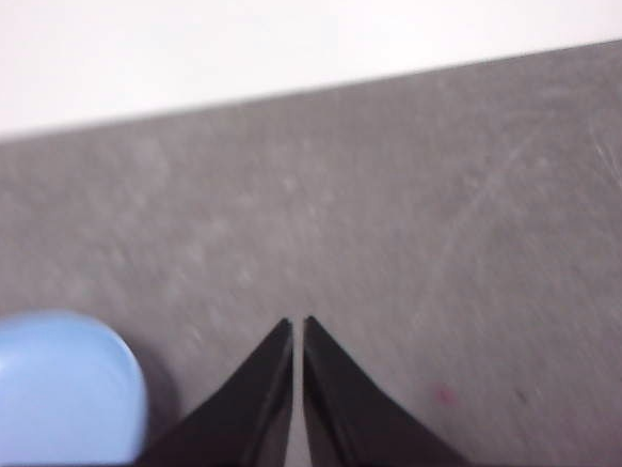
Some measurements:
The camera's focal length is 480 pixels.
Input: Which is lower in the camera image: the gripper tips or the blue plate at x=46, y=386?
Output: the blue plate at x=46, y=386
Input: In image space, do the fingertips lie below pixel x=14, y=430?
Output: no
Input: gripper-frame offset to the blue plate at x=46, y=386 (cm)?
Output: 15.2 cm left; 12.9 cm down; 13.3 cm forward
